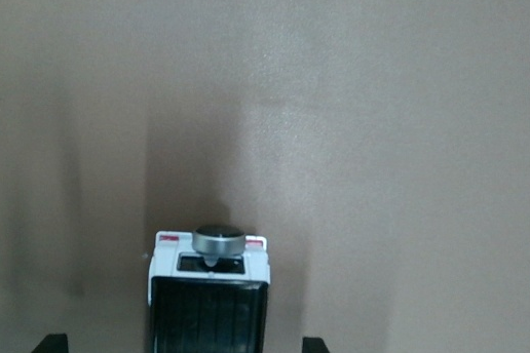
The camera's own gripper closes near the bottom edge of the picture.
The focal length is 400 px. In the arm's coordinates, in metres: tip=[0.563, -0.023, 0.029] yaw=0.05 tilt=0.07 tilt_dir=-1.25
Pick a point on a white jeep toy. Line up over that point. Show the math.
White jeep toy: pixel (206, 350)
Going straight down, the gripper lands at: (188, 347)
Gap right in the image ≈ 0.007 m
Gap up in the image ≈ 0.006 m
Image right, in the arm's axes = (cos(yaw), sin(yaw)) = (cos(0.05), sin(0.05)) = (0.999, 0.050)
Image up, in the arm's axes = (-sin(yaw), cos(yaw)) = (-0.050, 0.999)
Move = gap right · image right + gap up · image up = 0.007 · (0.999, 0.050) + 0.006 · (-0.050, 0.999) = (0.007, 0.006) m
Target = tip + move = (0.563, -0.023) + (0.007, 0.006) = (0.570, -0.017) m
Length of the move = √(0.007² + 0.006²) = 0.009 m
Lined up to begin with (within 0.02 m)? 0.009 < 0.02, so yes
